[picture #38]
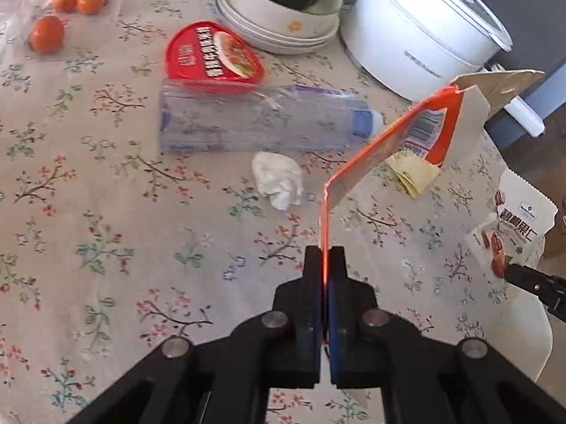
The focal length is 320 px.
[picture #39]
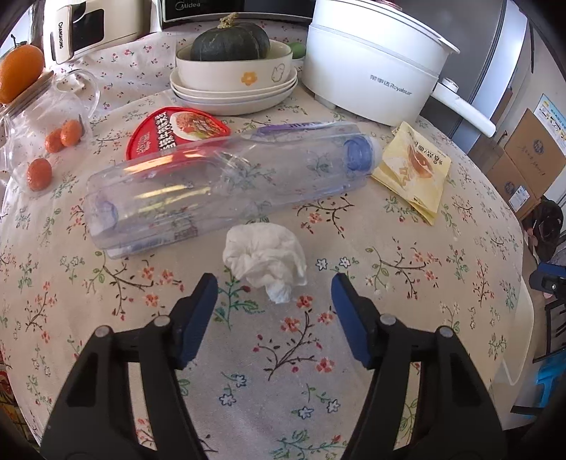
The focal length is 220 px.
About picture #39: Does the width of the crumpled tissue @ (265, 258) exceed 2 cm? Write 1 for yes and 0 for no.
1
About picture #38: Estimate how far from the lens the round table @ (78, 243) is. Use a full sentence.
The range from the camera to the round table @ (78, 243) is 17.9 cm.
